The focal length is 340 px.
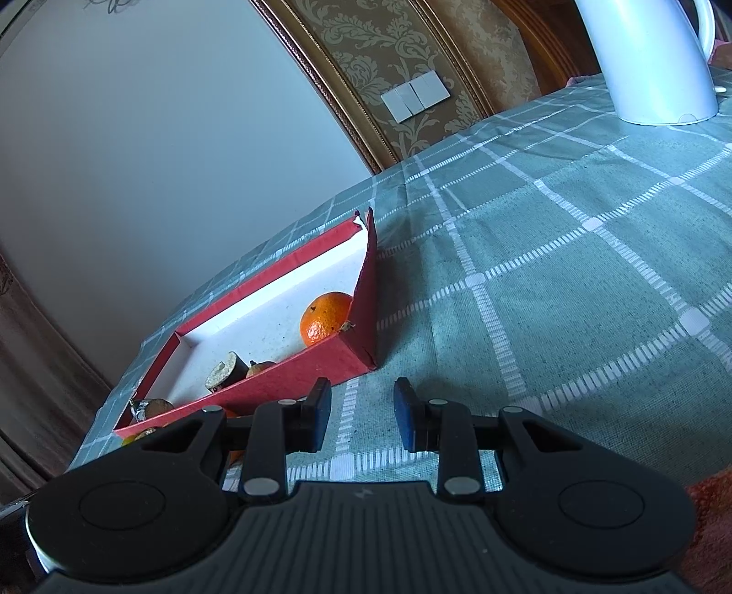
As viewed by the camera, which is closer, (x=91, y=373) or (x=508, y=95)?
(x=508, y=95)

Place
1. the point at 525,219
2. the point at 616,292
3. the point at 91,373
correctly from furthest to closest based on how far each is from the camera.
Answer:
the point at 91,373, the point at 525,219, the point at 616,292

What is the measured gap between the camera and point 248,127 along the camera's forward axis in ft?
2.563

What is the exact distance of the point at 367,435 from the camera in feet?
0.521

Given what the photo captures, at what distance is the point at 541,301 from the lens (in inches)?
6.33

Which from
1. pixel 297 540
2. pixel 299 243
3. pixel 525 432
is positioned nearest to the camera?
pixel 297 540

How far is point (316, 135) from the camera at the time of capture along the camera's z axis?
81.6 cm

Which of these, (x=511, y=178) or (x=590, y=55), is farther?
(x=590, y=55)

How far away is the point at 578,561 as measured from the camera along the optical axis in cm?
3.3

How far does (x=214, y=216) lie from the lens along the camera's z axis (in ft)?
2.878

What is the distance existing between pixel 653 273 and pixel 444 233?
17.8 cm

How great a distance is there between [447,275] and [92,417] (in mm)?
1288

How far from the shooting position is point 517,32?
2.397 ft

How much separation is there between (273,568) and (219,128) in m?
0.967

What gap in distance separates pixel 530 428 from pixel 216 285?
2.354 feet

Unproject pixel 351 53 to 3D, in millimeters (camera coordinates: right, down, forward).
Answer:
(-27, -627, 683)

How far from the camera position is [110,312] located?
935 millimetres

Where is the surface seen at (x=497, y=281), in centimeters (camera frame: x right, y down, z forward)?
(8.1, -1.4, 19.4)

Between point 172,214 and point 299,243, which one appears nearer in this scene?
point 299,243

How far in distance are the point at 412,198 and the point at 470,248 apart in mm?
184

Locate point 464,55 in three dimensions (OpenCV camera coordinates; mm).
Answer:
(280, -686, 726)

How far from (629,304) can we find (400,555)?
0.150 metres

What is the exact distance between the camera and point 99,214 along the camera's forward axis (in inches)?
31.74
